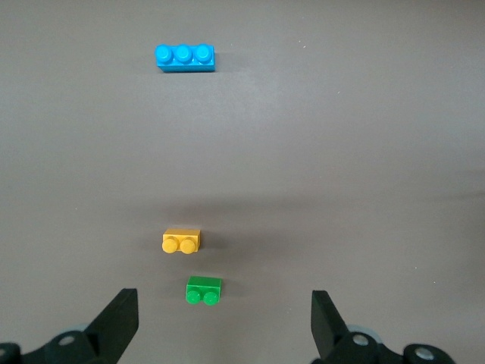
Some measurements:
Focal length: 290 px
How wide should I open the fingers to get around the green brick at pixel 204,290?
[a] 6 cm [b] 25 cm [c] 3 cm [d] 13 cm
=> a
